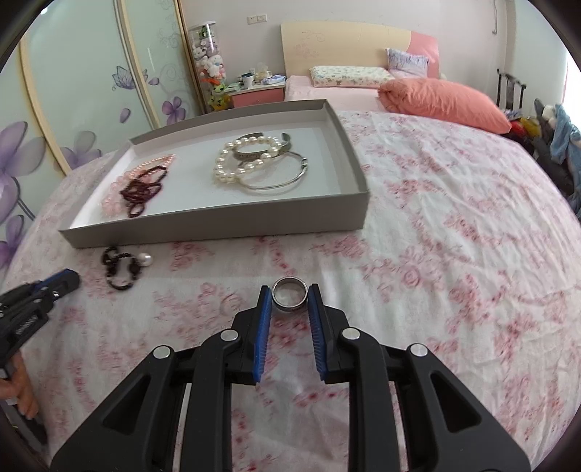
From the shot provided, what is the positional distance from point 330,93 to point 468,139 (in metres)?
1.266

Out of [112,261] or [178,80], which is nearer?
[112,261]

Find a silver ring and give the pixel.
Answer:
(289,293)

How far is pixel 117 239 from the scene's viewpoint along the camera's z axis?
16.3 cm

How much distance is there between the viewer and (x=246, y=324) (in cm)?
8.6

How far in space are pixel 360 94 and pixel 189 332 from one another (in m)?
1.572

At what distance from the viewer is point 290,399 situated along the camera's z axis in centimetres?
9.2

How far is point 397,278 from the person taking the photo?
0.129 metres

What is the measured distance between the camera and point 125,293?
14.0 cm

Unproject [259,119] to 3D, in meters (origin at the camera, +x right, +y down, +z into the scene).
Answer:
(-0.043, -0.161, 0.279)

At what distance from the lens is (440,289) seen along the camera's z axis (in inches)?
4.69

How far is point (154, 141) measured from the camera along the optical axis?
0.291 metres

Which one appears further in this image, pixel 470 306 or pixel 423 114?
pixel 423 114

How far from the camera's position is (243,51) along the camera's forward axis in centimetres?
150.3

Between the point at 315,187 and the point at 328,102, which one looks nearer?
the point at 315,187

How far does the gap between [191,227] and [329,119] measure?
0.208 metres

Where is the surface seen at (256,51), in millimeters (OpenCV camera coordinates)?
(-304, -1680, 1507)

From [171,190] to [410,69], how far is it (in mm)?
2154
